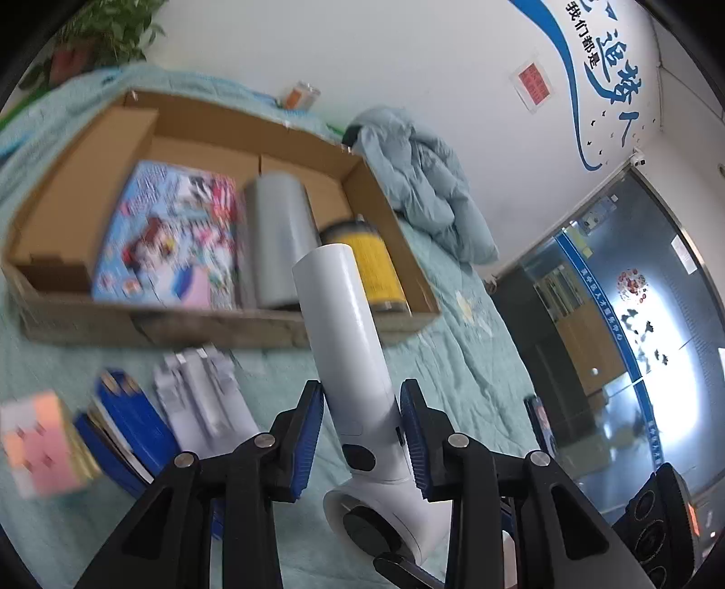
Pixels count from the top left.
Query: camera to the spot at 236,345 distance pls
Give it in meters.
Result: 0.215 m.
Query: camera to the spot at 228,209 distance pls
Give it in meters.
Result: 0.257 m.
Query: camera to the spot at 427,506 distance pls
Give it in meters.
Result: 0.091 m.
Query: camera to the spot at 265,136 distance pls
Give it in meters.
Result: 0.366 m.
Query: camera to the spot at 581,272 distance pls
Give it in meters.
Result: 1.862 m.
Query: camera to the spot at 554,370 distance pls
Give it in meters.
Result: 2.043 m.
